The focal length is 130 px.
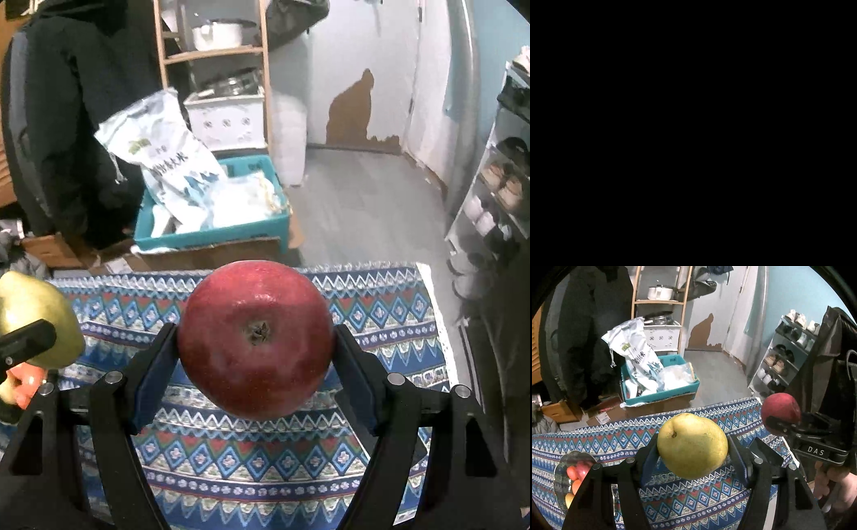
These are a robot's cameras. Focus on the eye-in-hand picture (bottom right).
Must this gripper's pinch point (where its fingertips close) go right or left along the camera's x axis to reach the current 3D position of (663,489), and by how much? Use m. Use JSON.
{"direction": "left", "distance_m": 0.077}

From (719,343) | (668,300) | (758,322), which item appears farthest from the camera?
(719,343)

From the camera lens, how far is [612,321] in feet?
1.194

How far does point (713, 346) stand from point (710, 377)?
762 mm

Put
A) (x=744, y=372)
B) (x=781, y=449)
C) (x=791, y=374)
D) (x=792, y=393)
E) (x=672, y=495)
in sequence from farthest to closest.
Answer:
(x=744, y=372), (x=791, y=374), (x=792, y=393), (x=781, y=449), (x=672, y=495)

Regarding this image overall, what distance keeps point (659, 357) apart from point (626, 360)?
0.248 metres

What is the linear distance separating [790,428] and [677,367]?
49.8cm

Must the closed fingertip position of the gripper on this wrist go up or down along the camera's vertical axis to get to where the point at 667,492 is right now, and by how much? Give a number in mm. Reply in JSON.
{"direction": "down", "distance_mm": 193}

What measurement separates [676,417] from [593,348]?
1.859 ft

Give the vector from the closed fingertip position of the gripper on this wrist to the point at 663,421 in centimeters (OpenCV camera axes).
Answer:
(-9.3, 2.4, 25.0)

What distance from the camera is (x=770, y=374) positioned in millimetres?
1013

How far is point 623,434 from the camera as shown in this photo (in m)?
0.314

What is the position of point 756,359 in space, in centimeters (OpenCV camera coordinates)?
(76.2, -53.2, 131.3)

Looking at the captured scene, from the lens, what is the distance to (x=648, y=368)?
1.651 ft

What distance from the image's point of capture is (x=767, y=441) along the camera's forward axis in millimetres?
407

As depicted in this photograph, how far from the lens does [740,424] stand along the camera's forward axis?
455 millimetres

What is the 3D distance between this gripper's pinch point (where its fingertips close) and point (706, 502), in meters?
0.259

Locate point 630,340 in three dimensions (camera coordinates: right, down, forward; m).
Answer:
(-0.271, -0.272, 0.441)

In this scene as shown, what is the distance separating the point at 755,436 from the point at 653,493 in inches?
15.62

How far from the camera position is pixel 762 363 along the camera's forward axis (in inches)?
41.14

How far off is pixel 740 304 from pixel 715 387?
4.229 feet

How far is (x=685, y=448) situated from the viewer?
0.083 meters

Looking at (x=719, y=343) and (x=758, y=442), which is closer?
(x=758, y=442)

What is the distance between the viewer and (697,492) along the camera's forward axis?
27.0 centimetres

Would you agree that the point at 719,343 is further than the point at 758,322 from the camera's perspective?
Yes

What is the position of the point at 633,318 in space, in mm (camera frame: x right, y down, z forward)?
(-319, -450, 491)
